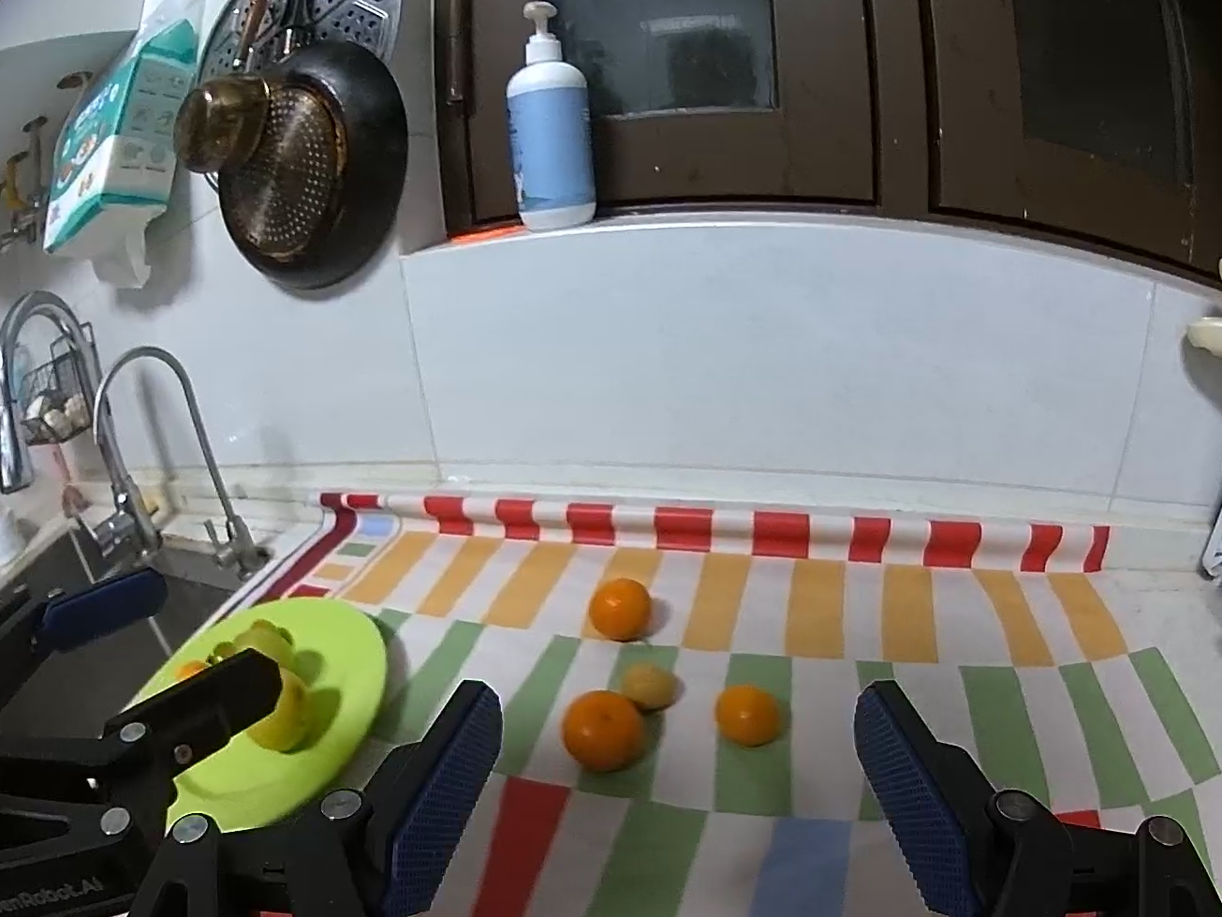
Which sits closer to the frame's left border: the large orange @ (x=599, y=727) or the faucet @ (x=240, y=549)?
the faucet
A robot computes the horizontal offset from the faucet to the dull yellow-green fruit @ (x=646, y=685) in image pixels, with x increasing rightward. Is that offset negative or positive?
positive
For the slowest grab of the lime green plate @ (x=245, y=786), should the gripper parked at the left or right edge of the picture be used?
right
